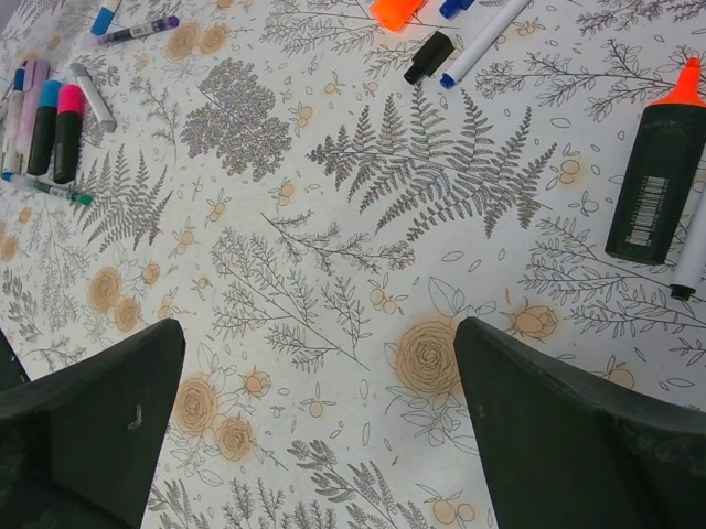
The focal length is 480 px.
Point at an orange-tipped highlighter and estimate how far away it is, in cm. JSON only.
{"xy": [675, 123], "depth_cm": 21.6}
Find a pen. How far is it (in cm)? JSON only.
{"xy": [688, 270], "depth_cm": 20.7}
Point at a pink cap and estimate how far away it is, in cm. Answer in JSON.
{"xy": [71, 104], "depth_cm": 48.5}
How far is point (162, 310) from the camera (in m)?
0.370
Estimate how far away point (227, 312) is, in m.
0.338
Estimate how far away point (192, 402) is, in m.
0.334
